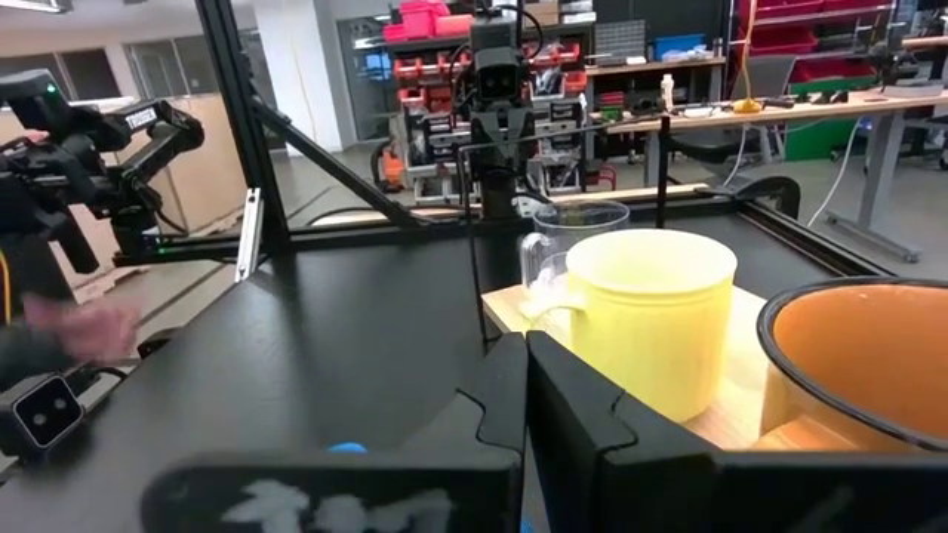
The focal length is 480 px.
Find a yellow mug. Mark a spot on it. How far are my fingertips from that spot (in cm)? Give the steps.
Where the fingertips would meet: at (522, 349), depth: about 10.9 cm
Yellow mug: at (649, 276), depth: about 23.6 cm
Ahead = object depth - fingertip depth = 23.6 - 10.9 = 12.7 cm
Right of the fingertips: about 7.5 cm
Down from the fingertips: about -1.4 cm
Distance = sqrt(ahead^2 + right^2 + down^2) = sqrt(12.7^2 + 7.5^2 + (-1.4)^2) = 14.8 cm
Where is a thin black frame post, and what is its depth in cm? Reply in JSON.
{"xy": [225, 68], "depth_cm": 65.2}
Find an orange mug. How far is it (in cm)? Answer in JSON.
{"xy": [850, 332], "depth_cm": 19.1}
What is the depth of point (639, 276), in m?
0.24
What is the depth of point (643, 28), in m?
3.23
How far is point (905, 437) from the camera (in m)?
0.12
